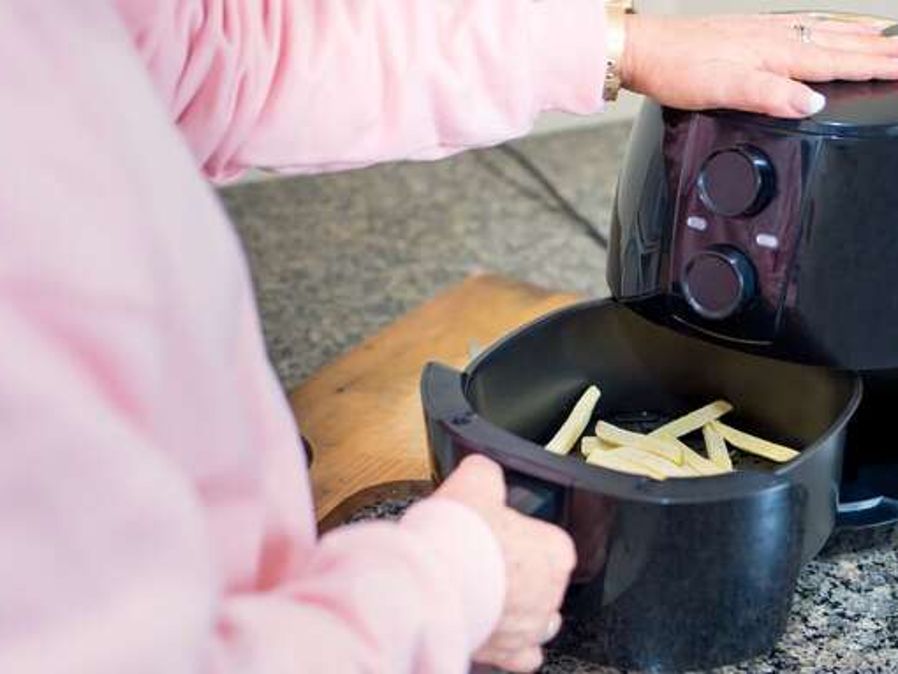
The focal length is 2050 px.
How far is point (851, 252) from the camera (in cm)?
119.6
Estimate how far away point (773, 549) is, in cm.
116.2
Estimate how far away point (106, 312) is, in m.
0.893
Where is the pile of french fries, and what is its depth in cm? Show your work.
Location: (661, 442)
Edges: (553, 437), (796, 453)
Size in pixels = √((796 − 553)² + (453 − 437)²) = 244 px
Physical size ≈ 15.3 cm
Distance from the camera = focal length × physical size / size in pixels = 2050 × 15.3 / 244 = 128.5 cm
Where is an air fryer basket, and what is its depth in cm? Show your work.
Location: (645, 527)
Edges: (486, 351), (793, 586)
Size in pixels = √((793 − 486)² + (586 − 351)²) = 387 px
Physical size ≈ 22.2 cm
Distance from the camera = focal length × physical size / size in pixels = 2050 × 22.2 / 387 = 117.6 cm
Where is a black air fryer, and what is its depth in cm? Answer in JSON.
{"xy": [766, 331], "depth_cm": 122.4}
